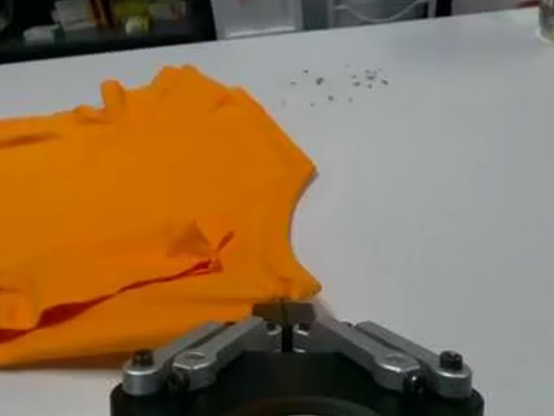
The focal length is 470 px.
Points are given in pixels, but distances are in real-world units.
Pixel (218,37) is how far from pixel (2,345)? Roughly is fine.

1.47 m.

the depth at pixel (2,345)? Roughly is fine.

0.28 m.

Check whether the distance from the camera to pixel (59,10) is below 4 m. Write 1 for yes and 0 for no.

1

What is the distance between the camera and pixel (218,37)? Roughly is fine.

1.59 m.

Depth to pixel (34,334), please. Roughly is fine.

0.28 m.

